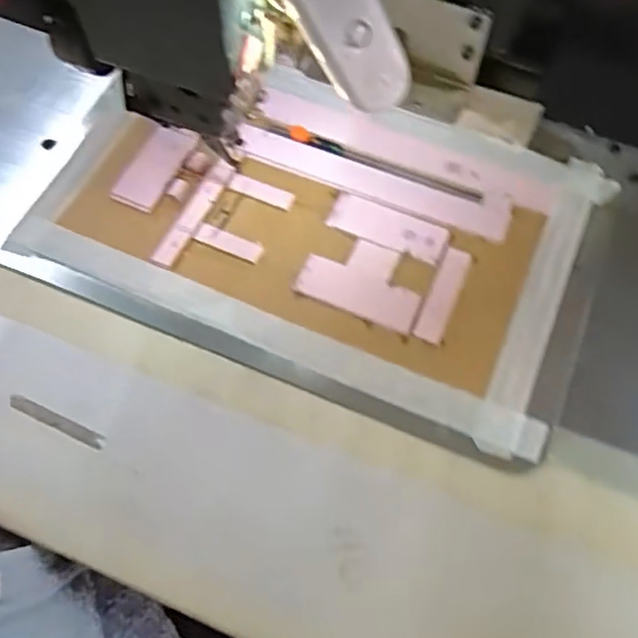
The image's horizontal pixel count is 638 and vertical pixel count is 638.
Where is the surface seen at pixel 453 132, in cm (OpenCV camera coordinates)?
(10.2, -14.0, 46.1)

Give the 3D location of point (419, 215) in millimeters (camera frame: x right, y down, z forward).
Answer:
(70, -71, 422)

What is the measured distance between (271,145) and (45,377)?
22.2cm

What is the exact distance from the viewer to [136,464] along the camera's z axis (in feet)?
1.14

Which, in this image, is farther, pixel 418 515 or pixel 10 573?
pixel 418 515

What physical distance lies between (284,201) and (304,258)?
0.165ft

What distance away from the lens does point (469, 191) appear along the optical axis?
435 mm

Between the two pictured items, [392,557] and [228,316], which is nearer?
[392,557]

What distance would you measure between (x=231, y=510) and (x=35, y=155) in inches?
11.68

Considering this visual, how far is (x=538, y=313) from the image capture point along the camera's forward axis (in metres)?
0.39

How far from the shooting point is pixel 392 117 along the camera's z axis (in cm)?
47.0

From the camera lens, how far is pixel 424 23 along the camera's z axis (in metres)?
0.44

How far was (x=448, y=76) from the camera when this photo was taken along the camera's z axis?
1.536ft

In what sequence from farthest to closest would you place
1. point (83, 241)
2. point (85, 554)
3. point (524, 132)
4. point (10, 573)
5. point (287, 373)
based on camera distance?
1. point (524, 132)
2. point (83, 241)
3. point (287, 373)
4. point (85, 554)
5. point (10, 573)

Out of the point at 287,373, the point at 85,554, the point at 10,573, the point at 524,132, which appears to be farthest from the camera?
the point at 524,132

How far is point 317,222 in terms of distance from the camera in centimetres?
42.3

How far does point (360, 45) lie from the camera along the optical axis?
263 millimetres

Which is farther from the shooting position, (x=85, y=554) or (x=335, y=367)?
(x=335, y=367)

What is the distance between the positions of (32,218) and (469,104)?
33.0 cm

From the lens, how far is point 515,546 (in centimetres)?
33.1

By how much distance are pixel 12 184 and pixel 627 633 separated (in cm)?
47.3

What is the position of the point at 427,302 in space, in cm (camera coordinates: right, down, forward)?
(7.0, -1.1, 39.0)

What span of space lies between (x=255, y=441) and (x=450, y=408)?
117 millimetres
